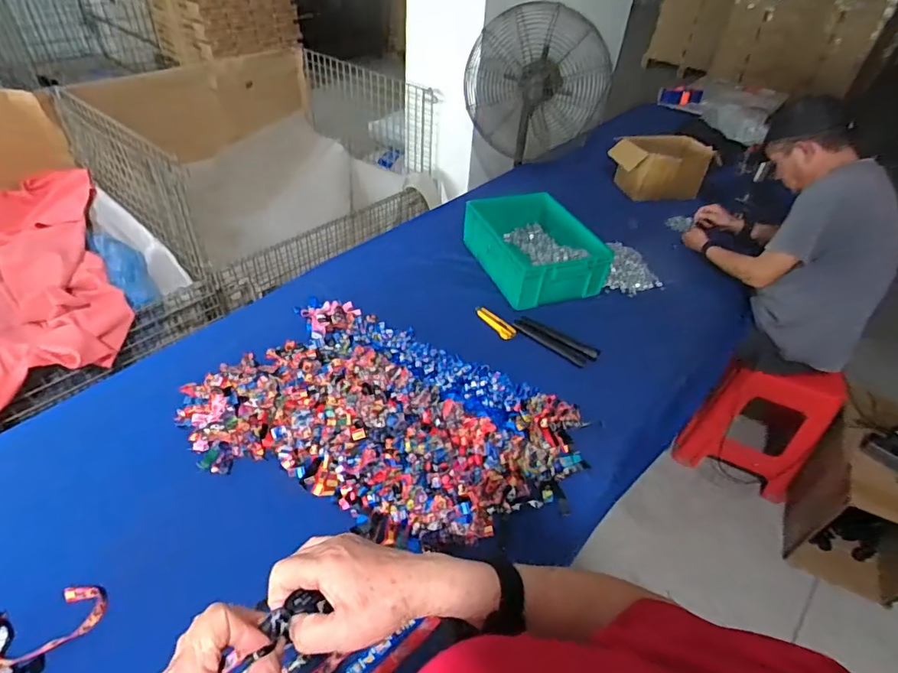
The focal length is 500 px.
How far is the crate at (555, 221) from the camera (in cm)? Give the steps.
Endpoints: (469, 250), (611, 250)
Physical size: about 43.3 cm
Size in the image = 611 - 469 = 142 px
Distance = focal length * physical size / size in the image = 500 * 43.3 / 142 = 152.5 cm
